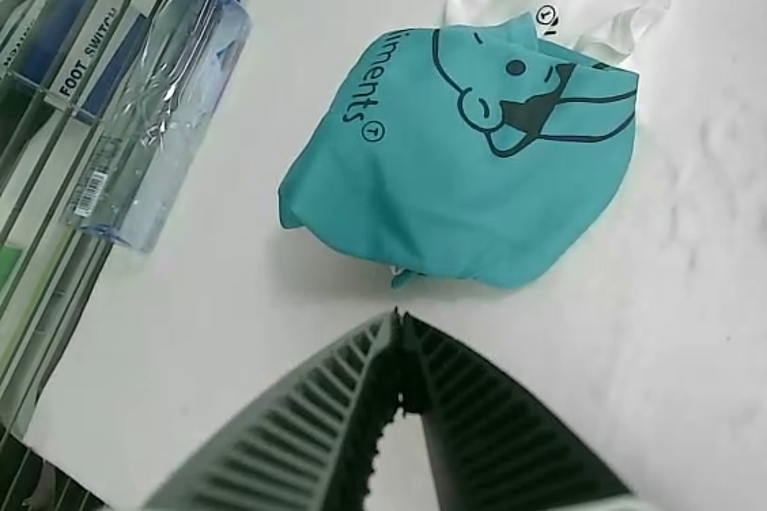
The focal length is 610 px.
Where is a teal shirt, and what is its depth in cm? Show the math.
Pixel: (469, 147)
Endpoints: (341, 85), (590, 222)
Apparent size = sqrt((590 - 341)^2 + (222 - 85)^2) = 284 px
True size ≈ 15.8 cm
Distance = focal length * true size / apparent size = 610 * 15.8 / 284 = 33.9 cm
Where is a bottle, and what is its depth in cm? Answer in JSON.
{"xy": [125, 193], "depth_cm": 44.4}
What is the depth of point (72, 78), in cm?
53.2
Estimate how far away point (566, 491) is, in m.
0.084
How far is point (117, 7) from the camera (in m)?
0.545
